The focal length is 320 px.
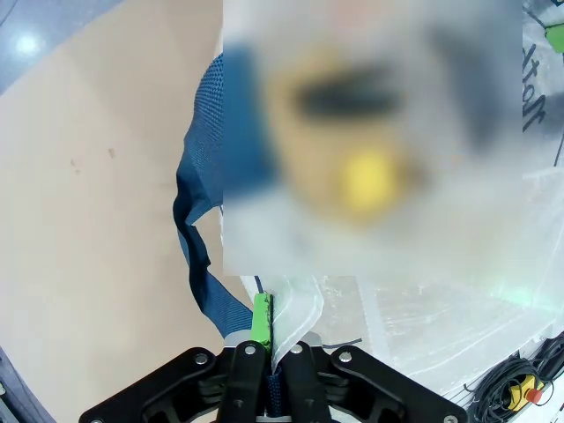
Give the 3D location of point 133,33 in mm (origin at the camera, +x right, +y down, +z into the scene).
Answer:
(-183, -240, 338)

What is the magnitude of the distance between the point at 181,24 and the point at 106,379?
1.622ft

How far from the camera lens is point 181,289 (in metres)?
0.374

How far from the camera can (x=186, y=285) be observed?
1.233ft

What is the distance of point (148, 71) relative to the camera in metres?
0.346

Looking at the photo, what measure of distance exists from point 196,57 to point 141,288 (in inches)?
11.56

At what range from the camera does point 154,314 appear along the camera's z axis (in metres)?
0.373

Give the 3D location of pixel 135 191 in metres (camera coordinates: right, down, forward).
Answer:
(-0.168, -0.032, 0.358)

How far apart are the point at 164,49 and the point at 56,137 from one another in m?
0.179

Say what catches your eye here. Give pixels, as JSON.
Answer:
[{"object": "translucent white plastic shopping bag", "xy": [414, 327]}]

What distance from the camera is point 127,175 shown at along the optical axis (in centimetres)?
35.5

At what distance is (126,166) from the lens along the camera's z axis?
1.162 ft

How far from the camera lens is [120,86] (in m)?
0.344

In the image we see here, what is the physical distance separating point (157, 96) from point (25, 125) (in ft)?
0.658

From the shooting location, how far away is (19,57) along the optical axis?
314 mm
